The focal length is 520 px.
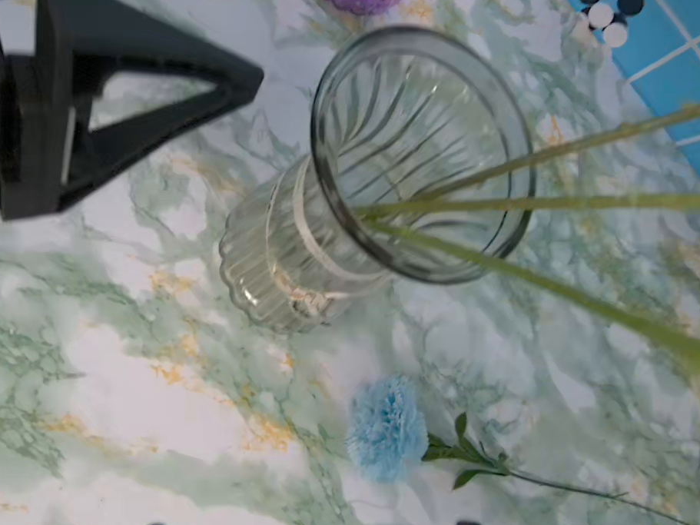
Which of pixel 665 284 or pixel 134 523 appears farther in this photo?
pixel 665 284

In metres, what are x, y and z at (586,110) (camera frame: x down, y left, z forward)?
(-0.156, -0.255, 0.596)

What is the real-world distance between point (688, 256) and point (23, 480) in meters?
0.67

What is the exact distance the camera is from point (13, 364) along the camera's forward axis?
30.7 cm

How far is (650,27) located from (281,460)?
1.739ft

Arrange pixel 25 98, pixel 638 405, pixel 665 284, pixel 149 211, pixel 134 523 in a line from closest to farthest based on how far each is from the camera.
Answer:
pixel 25 98, pixel 134 523, pixel 149 211, pixel 638 405, pixel 665 284

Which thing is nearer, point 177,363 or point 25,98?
point 25,98

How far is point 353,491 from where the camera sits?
0.39m

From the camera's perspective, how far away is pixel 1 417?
0.30 meters

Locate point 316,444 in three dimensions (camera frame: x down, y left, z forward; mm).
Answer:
(127, 27, 386)

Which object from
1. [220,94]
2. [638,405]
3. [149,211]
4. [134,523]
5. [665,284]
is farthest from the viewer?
[665,284]

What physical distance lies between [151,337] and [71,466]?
0.295 ft

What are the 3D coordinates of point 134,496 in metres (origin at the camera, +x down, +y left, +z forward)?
(0.143, 0.142, 0.324)

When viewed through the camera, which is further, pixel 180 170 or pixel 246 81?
pixel 180 170

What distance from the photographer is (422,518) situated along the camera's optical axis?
41.2 centimetres

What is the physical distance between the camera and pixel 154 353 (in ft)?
1.14

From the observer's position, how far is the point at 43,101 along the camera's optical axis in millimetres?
122

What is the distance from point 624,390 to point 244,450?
1.250ft

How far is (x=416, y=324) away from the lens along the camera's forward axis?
0.45 meters

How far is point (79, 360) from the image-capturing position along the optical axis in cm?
32.5

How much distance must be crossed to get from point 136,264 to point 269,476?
0.560 ft

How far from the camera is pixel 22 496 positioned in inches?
11.67

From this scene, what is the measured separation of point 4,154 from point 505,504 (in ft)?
1.45
